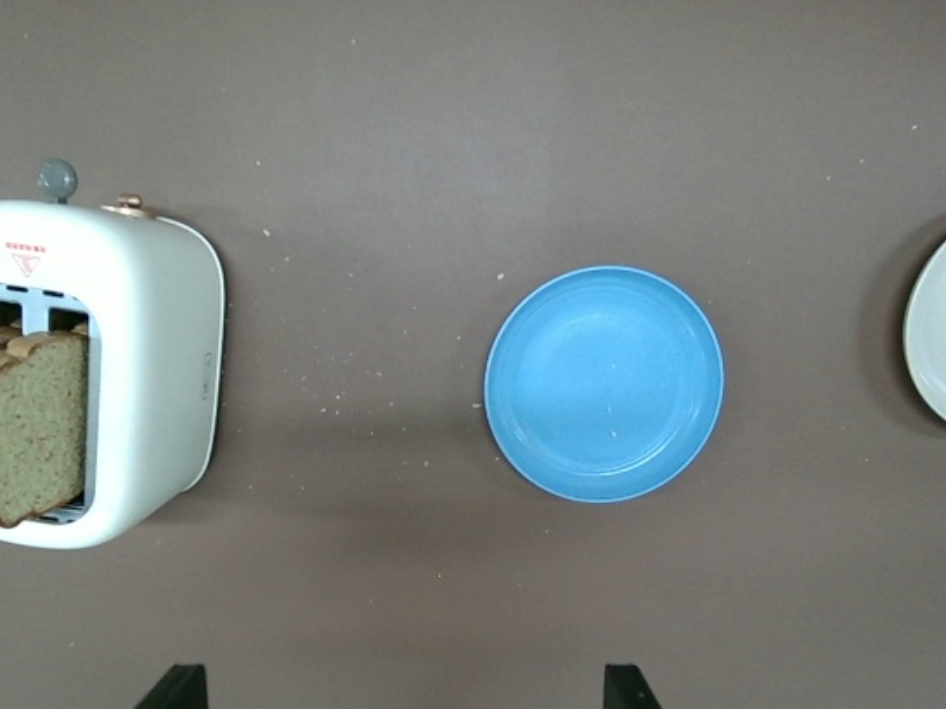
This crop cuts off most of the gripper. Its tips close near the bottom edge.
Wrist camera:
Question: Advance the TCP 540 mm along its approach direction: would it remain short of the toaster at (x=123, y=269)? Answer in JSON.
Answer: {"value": false}

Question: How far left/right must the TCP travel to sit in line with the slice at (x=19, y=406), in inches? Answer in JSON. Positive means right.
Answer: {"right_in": -9}

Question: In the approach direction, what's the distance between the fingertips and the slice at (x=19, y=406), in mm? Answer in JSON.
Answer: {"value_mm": 219}

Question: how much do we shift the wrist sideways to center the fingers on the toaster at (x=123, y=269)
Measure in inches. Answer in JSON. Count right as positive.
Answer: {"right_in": -7}

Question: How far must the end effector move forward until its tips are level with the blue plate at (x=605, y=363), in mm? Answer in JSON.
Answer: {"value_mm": 415}

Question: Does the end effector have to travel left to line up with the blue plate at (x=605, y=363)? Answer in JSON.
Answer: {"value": false}

